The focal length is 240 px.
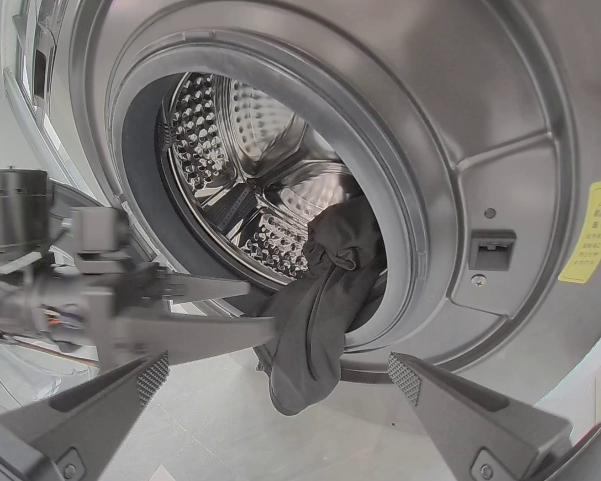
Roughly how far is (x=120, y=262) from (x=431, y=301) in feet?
0.65

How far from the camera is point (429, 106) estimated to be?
7.8cm

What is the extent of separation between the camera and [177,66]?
99 millimetres

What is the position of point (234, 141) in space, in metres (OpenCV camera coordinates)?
(-0.147, -0.226, 0.497)

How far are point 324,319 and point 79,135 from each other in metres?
0.36

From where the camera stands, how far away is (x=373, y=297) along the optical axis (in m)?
0.24

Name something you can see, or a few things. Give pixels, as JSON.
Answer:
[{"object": "yellow sticker", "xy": [594, 230]}]

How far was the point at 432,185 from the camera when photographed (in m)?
0.10

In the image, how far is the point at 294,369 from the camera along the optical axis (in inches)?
9.56

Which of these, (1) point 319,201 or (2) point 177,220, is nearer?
(2) point 177,220

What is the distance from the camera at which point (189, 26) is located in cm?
8.6

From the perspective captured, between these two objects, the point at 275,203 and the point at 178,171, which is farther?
the point at 275,203

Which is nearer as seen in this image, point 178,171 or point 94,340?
point 94,340

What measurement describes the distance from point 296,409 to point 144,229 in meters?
0.32

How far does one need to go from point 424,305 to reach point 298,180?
401 mm

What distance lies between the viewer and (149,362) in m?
0.08

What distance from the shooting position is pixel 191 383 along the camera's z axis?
60.2 centimetres

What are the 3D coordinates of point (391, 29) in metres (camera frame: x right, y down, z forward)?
(0.034, -0.074, 0.064)
